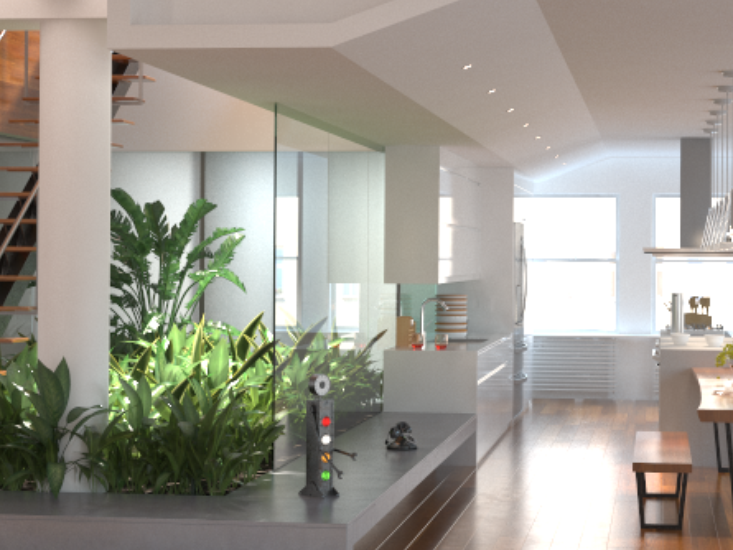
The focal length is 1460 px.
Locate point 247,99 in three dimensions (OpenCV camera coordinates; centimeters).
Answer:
(-60, -89, 748)

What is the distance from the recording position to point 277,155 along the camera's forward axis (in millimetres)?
7591

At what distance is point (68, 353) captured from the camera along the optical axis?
6.98 metres

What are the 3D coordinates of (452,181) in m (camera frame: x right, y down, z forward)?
(0.65, -0.70, 10.97)

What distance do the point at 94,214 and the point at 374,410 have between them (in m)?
3.66

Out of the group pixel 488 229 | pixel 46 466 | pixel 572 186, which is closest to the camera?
pixel 46 466

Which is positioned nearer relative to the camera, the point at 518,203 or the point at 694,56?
the point at 694,56

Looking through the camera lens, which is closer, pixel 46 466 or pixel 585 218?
pixel 46 466

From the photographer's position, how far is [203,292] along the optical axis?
10.5 meters

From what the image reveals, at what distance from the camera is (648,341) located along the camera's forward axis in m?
15.1

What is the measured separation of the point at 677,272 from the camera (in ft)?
49.6

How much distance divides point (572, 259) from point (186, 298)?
5.27 m

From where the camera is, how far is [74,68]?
6968 millimetres

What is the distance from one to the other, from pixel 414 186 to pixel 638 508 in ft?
9.85

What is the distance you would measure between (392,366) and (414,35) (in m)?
4.89

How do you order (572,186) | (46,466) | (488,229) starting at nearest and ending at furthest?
(46,466) → (488,229) → (572,186)

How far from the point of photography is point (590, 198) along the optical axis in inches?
603

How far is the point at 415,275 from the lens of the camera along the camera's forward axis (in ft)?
34.1

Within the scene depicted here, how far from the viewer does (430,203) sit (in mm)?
10368

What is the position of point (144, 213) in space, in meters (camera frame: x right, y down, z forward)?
(-1.56, -0.44, 10.52)

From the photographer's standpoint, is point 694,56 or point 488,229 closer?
point 694,56

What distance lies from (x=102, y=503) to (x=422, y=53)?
244cm

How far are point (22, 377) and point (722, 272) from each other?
9481 millimetres
